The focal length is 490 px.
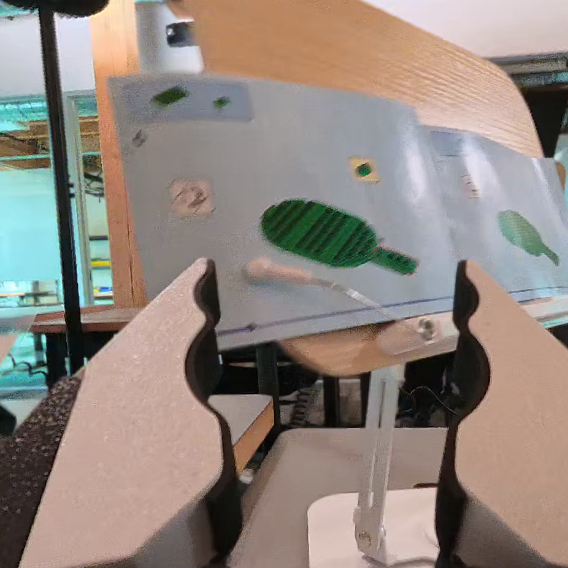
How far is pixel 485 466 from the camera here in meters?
0.07

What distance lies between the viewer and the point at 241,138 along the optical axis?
234 mm

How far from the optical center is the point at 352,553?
323 millimetres

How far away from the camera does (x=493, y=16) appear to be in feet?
11.78

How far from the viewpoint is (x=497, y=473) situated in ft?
0.22

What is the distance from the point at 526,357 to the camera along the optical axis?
3.52 inches

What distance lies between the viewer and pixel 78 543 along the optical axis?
0.07 meters

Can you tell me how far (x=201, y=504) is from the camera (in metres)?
0.07

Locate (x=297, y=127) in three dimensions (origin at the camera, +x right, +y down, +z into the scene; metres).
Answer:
(0.009, -0.076, 0.249)

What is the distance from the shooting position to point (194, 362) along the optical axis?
3.79 inches
